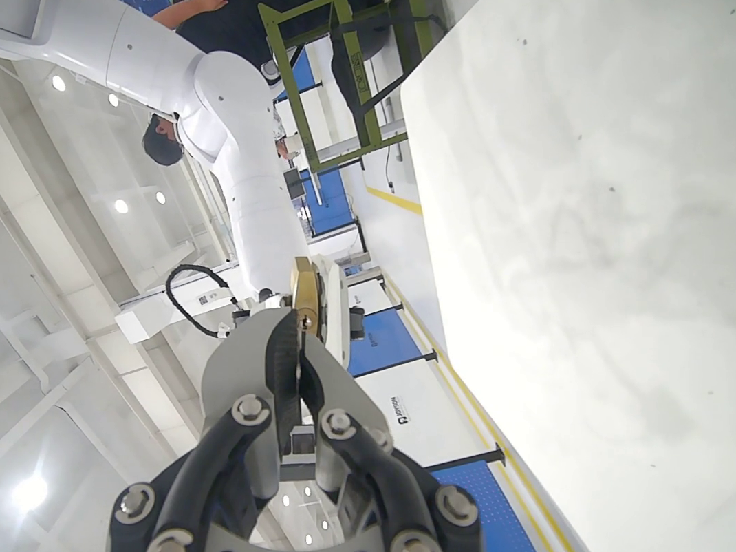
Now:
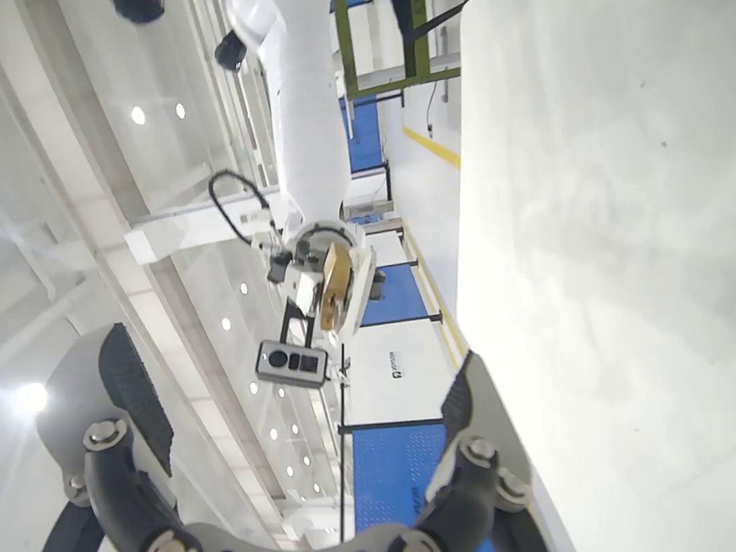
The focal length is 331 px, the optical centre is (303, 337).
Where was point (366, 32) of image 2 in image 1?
[320, 110]
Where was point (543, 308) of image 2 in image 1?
[530, 342]
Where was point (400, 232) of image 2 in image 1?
[381, 279]
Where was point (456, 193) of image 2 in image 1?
[426, 237]
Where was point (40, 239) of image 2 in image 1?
[32, 331]
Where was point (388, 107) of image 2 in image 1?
[350, 171]
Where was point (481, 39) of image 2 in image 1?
[422, 109]
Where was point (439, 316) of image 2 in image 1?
[433, 354]
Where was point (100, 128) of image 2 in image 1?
[85, 221]
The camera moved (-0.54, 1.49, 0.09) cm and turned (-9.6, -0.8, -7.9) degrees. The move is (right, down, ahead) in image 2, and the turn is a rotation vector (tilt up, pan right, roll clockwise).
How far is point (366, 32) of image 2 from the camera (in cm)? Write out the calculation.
In image 1: (320, 110)
Lens distortion: too large to triangulate
Depth by eye ≈ 380.2 cm
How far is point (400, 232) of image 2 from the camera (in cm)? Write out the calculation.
In image 1: (381, 279)
Lens distortion: small
With the camera's turn undone = (381, 279) rotated by (9.6, 0.8, 7.9) degrees = (401, 232)
Shift in x = 401 − 400 = 1 px, too small to triangulate
Depth by eye ≈ 543.6 cm
